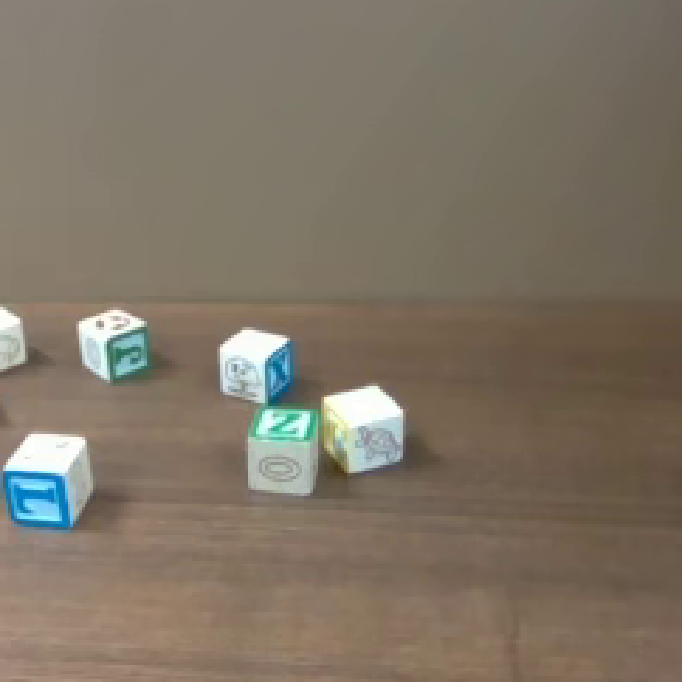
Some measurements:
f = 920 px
Which sideways nudge to the blue-lettered cube at (260, 353) is the risky one with the bird cube at (46, 480) nearby, right or left from the camera's view?
Options: right | left
=> left
Which side border of the image, right or left, has less space between it and the bird cube at (46, 480)?
Options: left | right
=> left
